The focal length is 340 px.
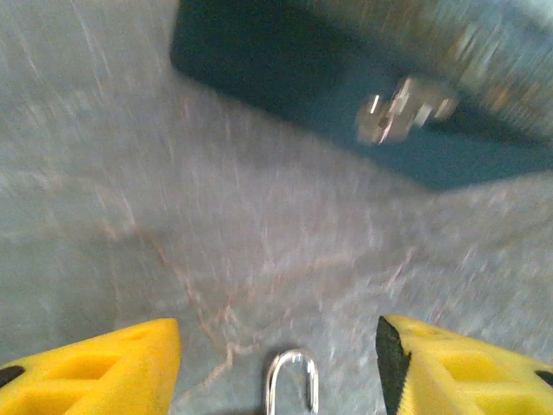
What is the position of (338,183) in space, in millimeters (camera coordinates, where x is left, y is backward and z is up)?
(-33, -171, 12)

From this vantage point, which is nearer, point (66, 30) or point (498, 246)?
point (66, 30)

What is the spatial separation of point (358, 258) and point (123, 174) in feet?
0.378

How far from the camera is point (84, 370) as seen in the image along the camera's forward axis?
0.241ft

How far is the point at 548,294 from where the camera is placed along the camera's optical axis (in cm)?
22.1

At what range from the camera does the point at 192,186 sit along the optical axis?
0.144m

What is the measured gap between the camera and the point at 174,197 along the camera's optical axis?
0.141 metres

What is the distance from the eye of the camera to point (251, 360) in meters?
0.145

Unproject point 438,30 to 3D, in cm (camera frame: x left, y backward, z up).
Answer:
(-5.1, -10.2, 5.4)

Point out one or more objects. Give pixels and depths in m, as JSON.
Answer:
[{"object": "blue tin", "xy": [259, 60], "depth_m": 0.120}, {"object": "padlock", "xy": [291, 385], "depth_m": 0.151}]

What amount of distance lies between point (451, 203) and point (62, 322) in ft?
0.662

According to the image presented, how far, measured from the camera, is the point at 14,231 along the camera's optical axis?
0.120 m

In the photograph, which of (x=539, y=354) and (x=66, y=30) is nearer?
(x=66, y=30)

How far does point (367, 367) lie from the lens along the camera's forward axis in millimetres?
165

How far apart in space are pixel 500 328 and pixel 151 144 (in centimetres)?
22.0

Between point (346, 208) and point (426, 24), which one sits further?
point (346, 208)

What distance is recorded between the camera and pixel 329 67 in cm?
11.2

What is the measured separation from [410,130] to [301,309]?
0.091 m
